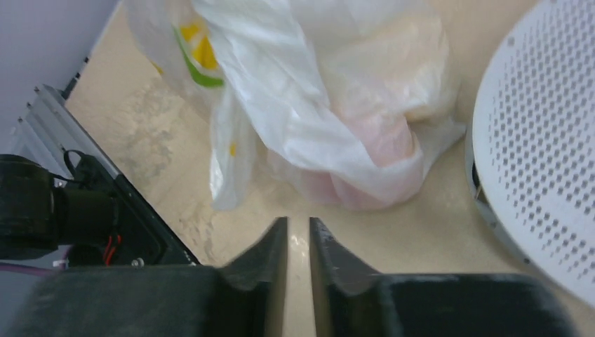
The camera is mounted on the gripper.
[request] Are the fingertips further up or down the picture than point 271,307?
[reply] up
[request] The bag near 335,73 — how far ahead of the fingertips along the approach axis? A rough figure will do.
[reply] 68 mm
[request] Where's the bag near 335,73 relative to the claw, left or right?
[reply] right
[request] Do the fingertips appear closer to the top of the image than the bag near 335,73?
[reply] no
